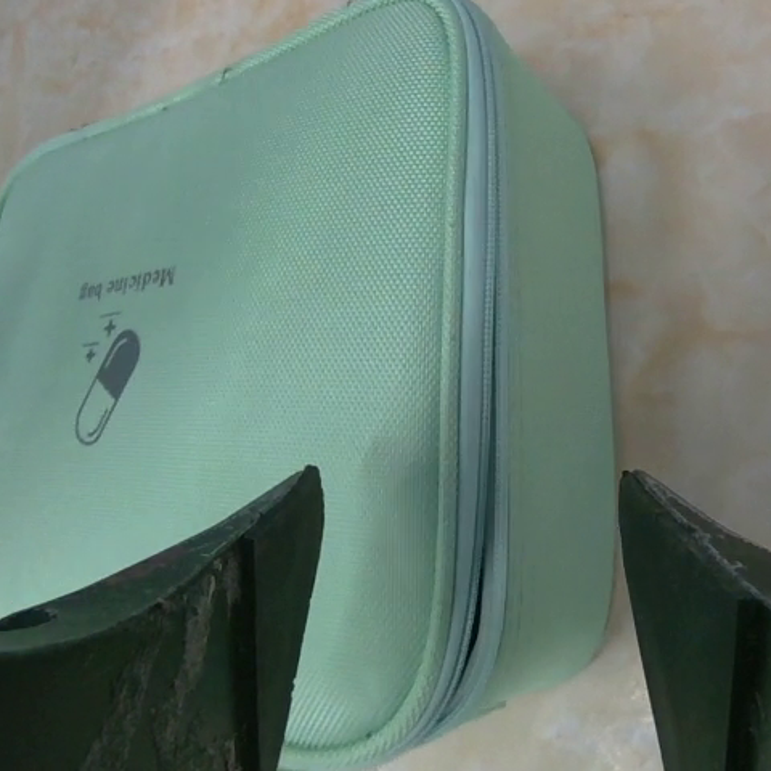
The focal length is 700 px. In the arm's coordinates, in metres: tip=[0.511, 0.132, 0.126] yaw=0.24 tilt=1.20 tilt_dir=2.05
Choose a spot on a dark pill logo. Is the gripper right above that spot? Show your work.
Dark pill logo: at (121, 357)
Where the gripper would land: (530, 498)
Gap right in the image ≈ -0.132 m
Gap up in the image ≈ 0.049 m
Image right, in the arm's axes = (cos(yaw), sin(yaw)) = (cos(0.24), sin(0.24)) = (0.971, 0.238)
Image up, in the arm's axes = (-sin(yaw), cos(yaw)) = (-0.238, 0.971)
Move = gap right * image right + gap up * image up = -0.132 * (0.971, 0.238) + 0.049 * (-0.238, 0.971) = (-0.140, 0.016) m
New position = tip + move = (0.511, 0.132) + (-0.140, 0.016) = (0.371, 0.148) m
Length of the move = sqrt((-0.140)^2 + 0.016^2) = 0.141 m
Lined up (within 0.02 m)? 0.141 >= 0.02, so no
